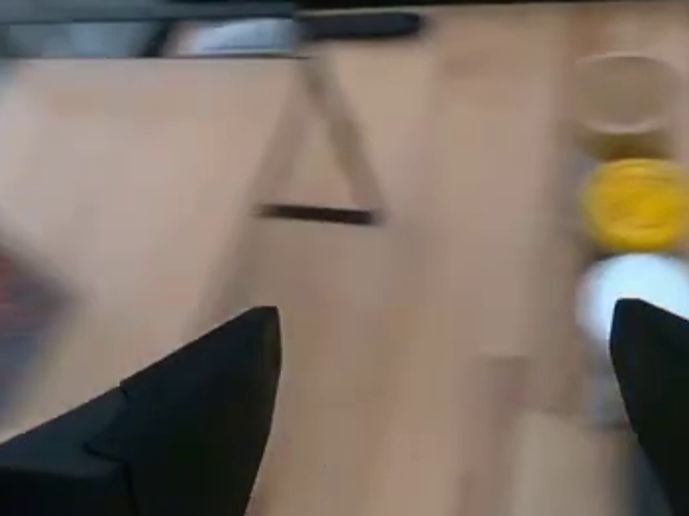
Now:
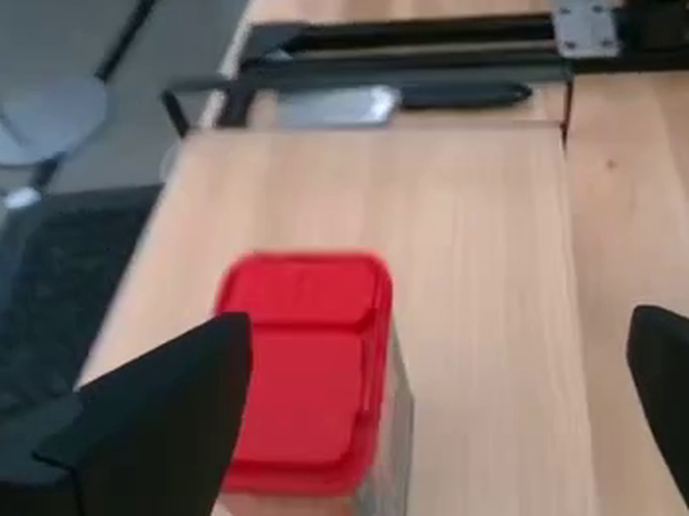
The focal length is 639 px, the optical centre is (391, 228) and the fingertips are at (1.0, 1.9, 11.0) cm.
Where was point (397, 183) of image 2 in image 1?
[167, 122]
